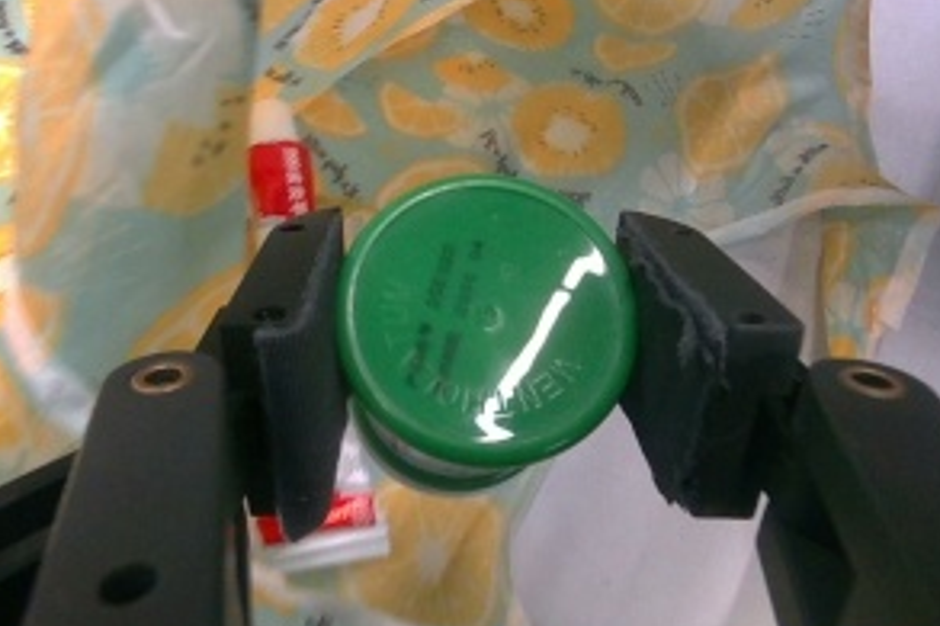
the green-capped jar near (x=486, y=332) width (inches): 1.7
